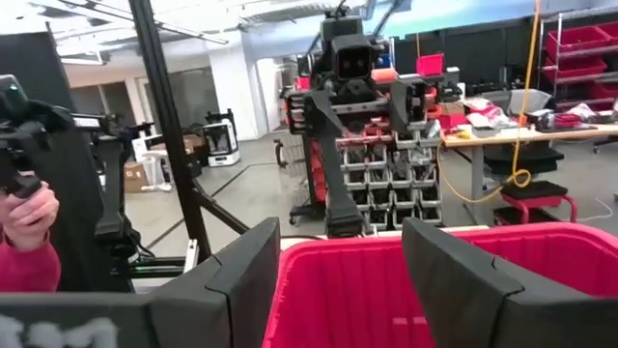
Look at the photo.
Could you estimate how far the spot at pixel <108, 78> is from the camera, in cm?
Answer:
About 499.6 centimetres
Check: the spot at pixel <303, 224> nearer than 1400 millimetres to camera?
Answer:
No
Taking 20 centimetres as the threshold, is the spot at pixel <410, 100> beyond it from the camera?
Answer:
Yes
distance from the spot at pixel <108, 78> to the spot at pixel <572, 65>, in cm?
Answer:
About 682.1 centimetres
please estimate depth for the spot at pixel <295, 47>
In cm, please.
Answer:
About 523.7 centimetres
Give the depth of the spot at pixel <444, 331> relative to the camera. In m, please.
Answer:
About 0.079 metres
